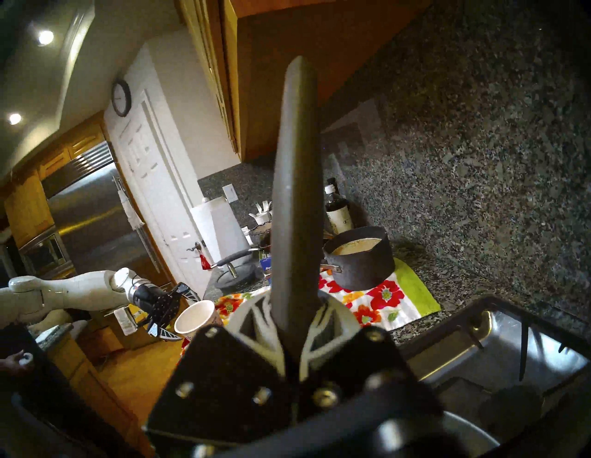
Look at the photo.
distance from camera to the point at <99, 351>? The depth is 213.1 centimeters.
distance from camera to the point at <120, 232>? The depth is 202.0 centimeters.
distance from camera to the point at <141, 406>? The depth is 137.1 centimeters.
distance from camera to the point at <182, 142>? The depth is 138.8 centimeters.
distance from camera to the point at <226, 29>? The depth is 26.0 centimeters.
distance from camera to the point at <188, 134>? The depth is 138.8 centimeters.
